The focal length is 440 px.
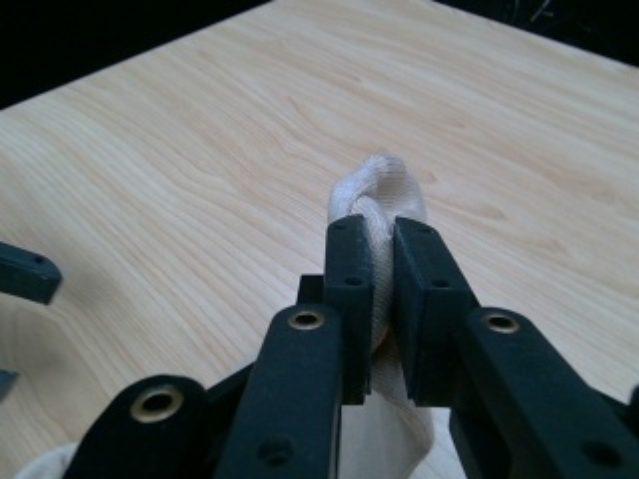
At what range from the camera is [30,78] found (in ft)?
1.63

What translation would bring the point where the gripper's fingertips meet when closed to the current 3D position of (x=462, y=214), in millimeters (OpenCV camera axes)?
(70, -21, 143)

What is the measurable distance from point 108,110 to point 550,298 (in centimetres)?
33.2

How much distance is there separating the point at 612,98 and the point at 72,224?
0.40 metres

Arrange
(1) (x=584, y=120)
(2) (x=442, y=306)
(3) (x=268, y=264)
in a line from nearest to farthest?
(2) (x=442, y=306) < (3) (x=268, y=264) < (1) (x=584, y=120)

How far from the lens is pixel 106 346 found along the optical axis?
210 mm

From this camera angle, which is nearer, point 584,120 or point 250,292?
point 250,292

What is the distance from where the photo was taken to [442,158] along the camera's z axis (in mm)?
288

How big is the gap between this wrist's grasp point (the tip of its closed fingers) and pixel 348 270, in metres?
0.03

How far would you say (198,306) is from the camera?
222 mm

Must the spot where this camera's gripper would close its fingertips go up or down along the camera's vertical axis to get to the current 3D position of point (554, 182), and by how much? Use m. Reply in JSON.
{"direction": "up", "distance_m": 0.043}

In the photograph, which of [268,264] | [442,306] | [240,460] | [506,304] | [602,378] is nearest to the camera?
[240,460]

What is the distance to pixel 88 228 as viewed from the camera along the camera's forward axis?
0.857 feet

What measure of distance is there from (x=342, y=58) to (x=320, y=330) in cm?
35.5

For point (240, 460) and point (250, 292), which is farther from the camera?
point (250, 292)

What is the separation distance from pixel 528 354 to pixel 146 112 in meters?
0.34

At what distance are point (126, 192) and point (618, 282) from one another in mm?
289

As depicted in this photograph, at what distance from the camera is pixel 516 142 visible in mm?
296

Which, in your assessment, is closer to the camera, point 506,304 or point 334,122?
point 506,304

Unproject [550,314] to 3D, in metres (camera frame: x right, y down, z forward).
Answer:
(0.114, 0.037, 0.208)

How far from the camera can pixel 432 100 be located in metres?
0.33

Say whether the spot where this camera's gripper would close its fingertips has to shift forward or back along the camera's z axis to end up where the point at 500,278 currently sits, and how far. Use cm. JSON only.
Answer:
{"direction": "forward", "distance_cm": 11.2}

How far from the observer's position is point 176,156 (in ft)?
0.99

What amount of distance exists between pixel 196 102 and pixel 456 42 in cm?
23.9

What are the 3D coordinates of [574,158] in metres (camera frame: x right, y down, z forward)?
(0.172, -0.055, 0.283)

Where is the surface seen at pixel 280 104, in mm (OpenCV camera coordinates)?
(-29, -104, 337)

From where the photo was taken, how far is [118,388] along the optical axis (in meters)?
0.20
